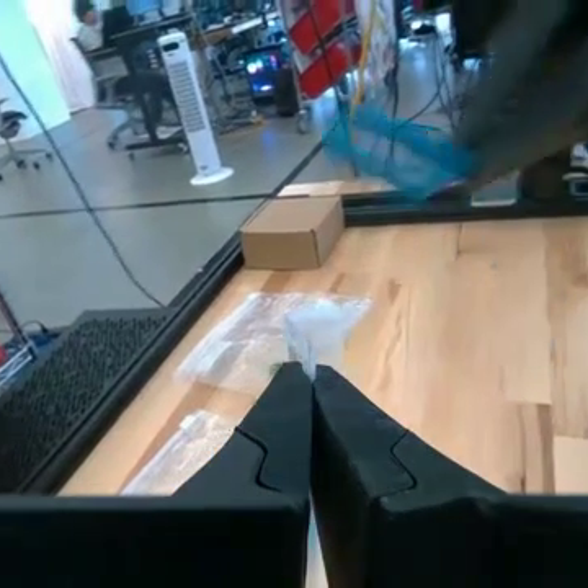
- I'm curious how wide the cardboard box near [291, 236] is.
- I'd say 5.1 in.
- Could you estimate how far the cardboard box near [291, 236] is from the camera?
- Around 25.4 in.
